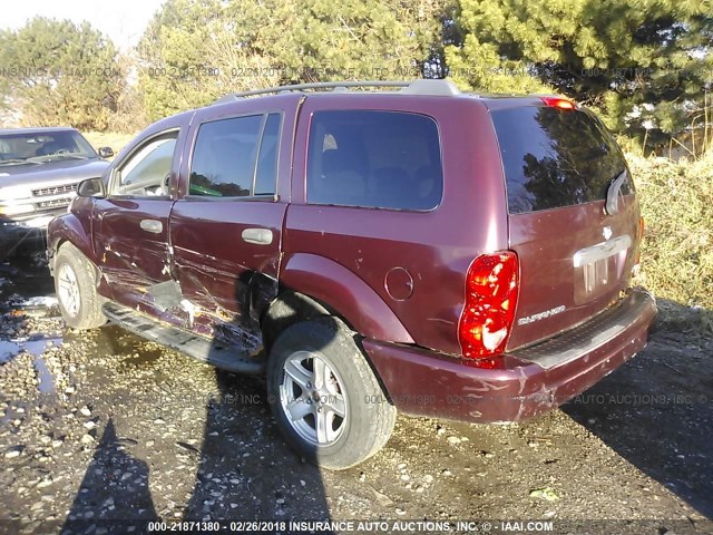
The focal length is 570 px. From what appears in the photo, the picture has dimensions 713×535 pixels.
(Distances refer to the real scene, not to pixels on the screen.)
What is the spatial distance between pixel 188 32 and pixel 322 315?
1896 cm

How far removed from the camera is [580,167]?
2971mm

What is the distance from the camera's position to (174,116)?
164 inches

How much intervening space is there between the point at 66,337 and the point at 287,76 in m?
11.3

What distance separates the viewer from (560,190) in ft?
9.09

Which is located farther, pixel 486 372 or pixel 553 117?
pixel 553 117

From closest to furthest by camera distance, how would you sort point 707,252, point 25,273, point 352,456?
point 352,456, point 707,252, point 25,273

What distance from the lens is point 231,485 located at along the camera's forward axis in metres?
2.96

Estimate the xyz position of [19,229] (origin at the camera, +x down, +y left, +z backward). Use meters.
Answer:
(-0.53, 4.66, -7.84)

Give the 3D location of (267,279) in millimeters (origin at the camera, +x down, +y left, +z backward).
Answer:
(67, 505, -3234)

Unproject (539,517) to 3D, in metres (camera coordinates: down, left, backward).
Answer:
(1.21, -0.88, -2.74)

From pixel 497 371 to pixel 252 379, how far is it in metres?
2.27

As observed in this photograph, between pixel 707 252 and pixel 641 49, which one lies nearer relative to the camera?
pixel 707 252

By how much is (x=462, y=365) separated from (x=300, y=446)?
3.85 feet

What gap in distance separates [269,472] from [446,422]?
3.91 ft

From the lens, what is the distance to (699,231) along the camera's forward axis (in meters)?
5.91

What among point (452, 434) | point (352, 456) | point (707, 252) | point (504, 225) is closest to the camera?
point (504, 225)

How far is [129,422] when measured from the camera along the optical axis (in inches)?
141

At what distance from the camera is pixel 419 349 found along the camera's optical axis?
2.64m

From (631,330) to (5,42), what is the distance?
34844 millimetres

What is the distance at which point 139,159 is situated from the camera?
14.9 feet

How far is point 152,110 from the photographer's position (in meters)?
20.6
